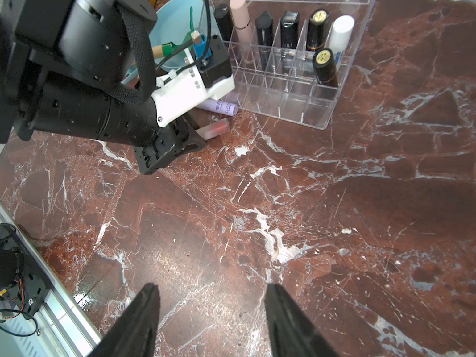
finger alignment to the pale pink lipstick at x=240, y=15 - 3.2cm right / 13.3cm up
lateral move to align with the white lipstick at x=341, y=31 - 13.3cm right
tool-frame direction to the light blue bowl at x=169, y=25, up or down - up
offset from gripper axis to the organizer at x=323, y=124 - 14.3cm right / 2.0cm up
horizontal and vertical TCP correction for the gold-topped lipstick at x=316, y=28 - 10.9cm right / 11.7cm up
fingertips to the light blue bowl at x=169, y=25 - 43.8cm
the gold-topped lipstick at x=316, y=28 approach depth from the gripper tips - 19.7cm
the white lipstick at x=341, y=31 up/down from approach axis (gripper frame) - 11.4cm up
